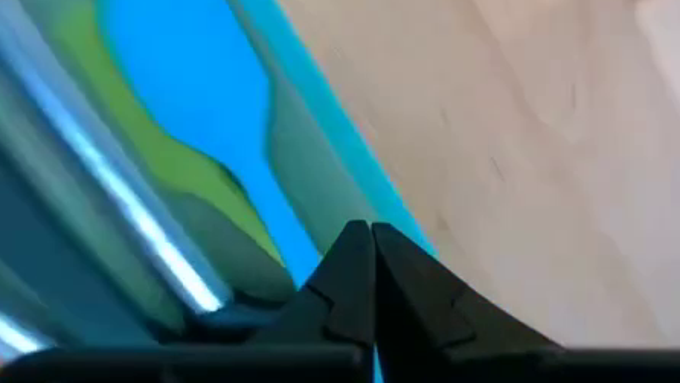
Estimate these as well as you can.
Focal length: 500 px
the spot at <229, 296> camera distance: 0.164 meters.
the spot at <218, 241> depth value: 0.163 meters.
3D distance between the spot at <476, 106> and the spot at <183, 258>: 0.110 meters.
